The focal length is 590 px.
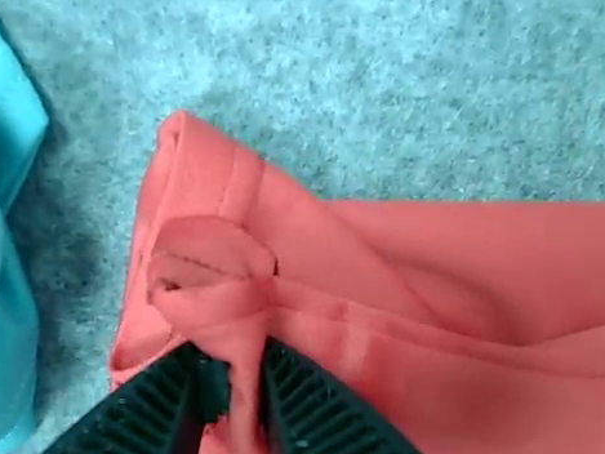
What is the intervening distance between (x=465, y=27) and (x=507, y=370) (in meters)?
0.072

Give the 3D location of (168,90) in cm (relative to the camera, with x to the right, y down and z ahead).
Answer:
(-2.8, -2.9, 12.4)

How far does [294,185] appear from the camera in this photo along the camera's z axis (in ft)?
0.403

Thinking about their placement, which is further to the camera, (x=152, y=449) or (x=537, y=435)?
(x=537, y=435)

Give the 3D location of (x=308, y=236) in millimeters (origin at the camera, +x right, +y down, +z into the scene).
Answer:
(1, 2, 123)

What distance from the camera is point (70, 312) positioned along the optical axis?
0.133 m

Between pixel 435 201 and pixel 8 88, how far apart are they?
91mm

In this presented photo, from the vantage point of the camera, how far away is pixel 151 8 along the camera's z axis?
0.121m

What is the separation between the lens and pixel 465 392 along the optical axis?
127 mm

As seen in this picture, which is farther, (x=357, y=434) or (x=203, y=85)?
(x=203, y=85)

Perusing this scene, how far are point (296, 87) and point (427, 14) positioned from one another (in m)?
0.030

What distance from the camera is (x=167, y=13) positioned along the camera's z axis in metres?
0.121

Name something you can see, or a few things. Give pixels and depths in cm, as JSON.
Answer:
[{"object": "red shirt", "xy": [444, 310], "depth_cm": 12.8}]

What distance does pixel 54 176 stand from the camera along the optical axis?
0.413 ft

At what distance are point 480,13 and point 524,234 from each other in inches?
1.83

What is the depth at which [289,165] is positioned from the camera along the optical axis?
128 millimetres

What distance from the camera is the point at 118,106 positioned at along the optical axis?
12.4cm
